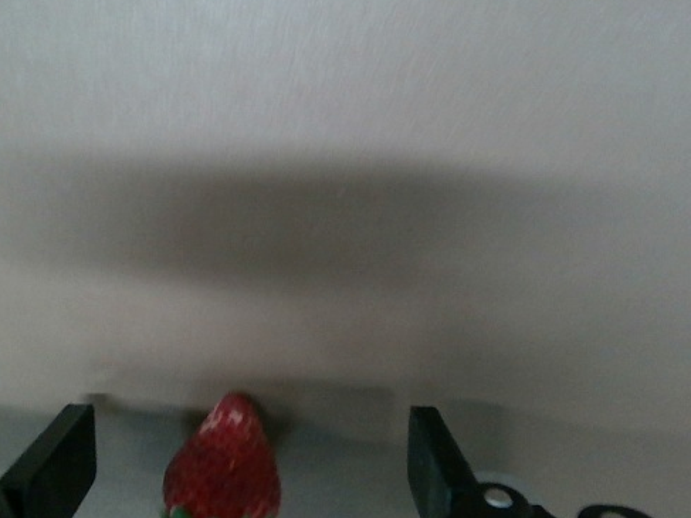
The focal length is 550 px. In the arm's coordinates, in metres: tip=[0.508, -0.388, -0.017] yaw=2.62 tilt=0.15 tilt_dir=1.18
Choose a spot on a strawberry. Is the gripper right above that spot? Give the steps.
Strawberry: at (220, 483)
Spot straight below the gripper: (252, 419)
Error right in the image ≈ -0.006 m
Error up in the image ≈ 0.003 m
Image right, in the arm's axes = (cos(yaw), sin(yaw)) = (cos(2.62), sin(2.62)) = (-0.867, 0.498)
Image up, in the arm's axes = (-sin(yaw), cos(yaw)) = (-0.498, -0.867)
Move = error right · image right + error up · image up = -0.006 · (-0.867, 0.498) + 0.003 · (-0.498, -0.867) = (0.004, -0.006) m
New position = tip + move = (0.508, -0.388) + (0.004, -0.006) = (0.512, -0.394) m
Length of the move = √(0.004² + (-0.006)²) = 0.007 m
Lined up (within 0.02 m)? 0.007 < 0.02, so yes
